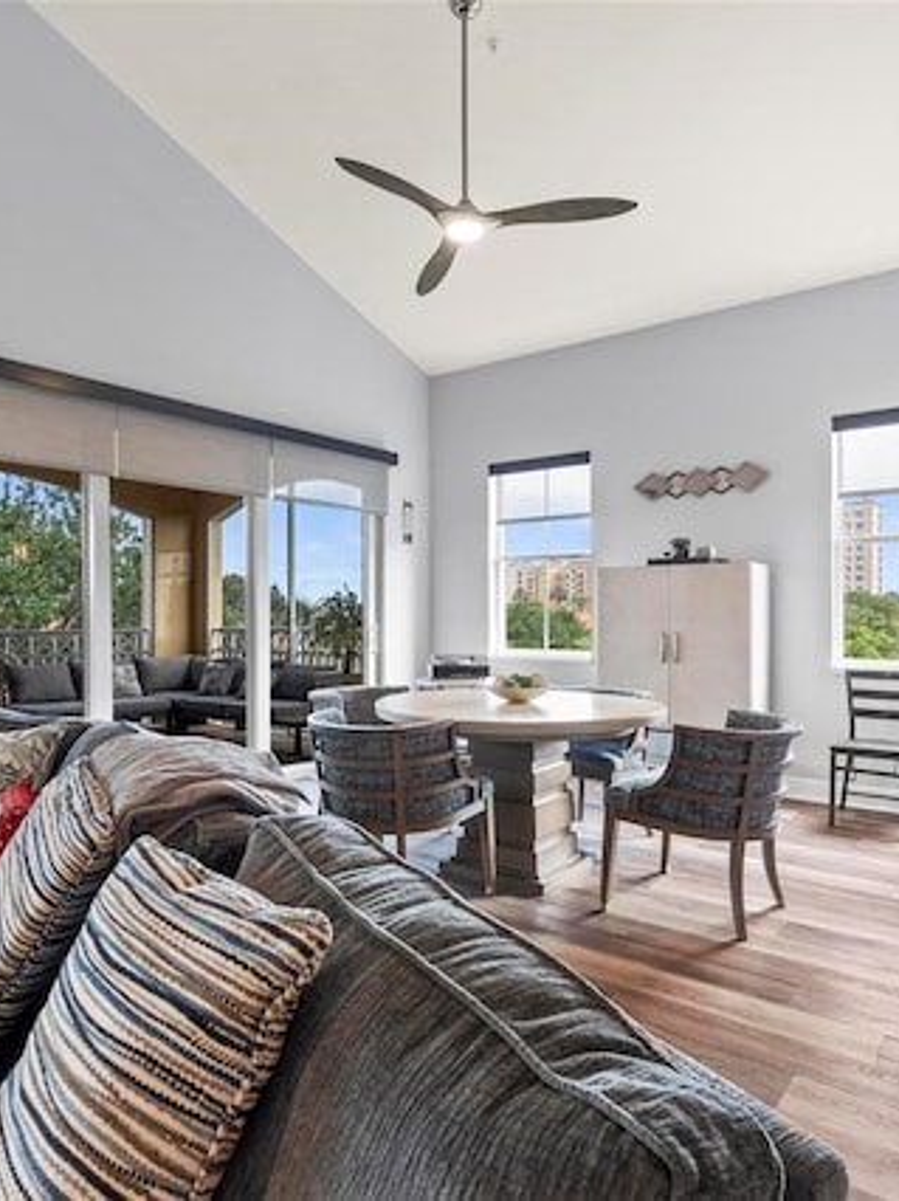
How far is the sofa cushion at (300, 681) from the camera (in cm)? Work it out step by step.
Endpoints: (271, 673), (331, 680)
Actual size: about 41.1 cm
Size in the image = sqrt((331 - 271)^2 + (680 - 673)^2) = 60 px
Focal length: about 820 px
Depth = focal length * actual size / size in the image = 820 * 41.1 / 60 = 561.7 cm
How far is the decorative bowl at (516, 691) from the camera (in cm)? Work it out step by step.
Endpoints: (492, 689), (546, 689)
Actual size: about 24.5 cm
Size in the image = 546 - 492 = 54 px
Depth = focal length * actual size / size in the image = 820 * 24.5 / 54 = 372.0 cm
